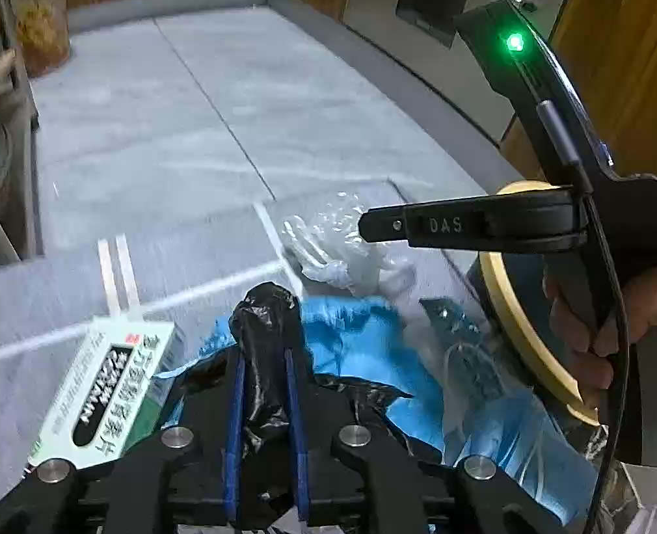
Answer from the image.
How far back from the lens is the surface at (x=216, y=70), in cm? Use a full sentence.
The camera is separated from the surface at (x=216, y=70) by 92 centimetres.

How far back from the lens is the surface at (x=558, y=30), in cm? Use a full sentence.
The camera is separated from the surface at (x=558, y=30) by 52 centimetres.

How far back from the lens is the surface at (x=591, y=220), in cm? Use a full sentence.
The camera is separated from the surface at (x=591, y=220) by 12 centimetres.

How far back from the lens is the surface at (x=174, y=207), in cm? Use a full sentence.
The camera is separated from the surface at (x=174, y=207) by 62 centimetres.

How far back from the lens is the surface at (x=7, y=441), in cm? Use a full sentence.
The camera is separated from the surface at (x=7, y=441) by 17 centimetres.

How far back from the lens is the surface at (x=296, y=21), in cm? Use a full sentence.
The camera is separated from the surface at (x=296, y=21) by 119 centimetres.

